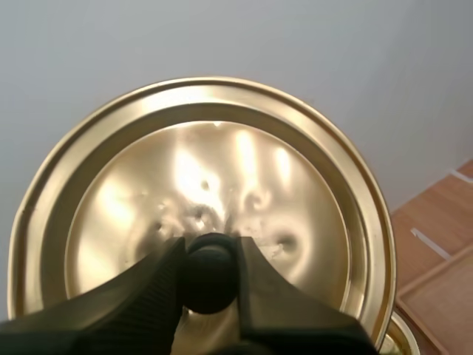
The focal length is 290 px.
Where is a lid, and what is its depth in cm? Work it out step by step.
Position in the image: (191, 158)
Opposite edges: (28, 190), (389, 218)
Apparent size = √((389 − 28)² + (218 − 190)²) = 362 px
True size ≈ 16.5 cm
Distance from the camera = focal length × true size / apparent size = 290 × 16.5 / 362 = 13.2 cm
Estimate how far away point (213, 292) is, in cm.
11.6
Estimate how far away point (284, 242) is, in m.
0.143
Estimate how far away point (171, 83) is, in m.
0.138
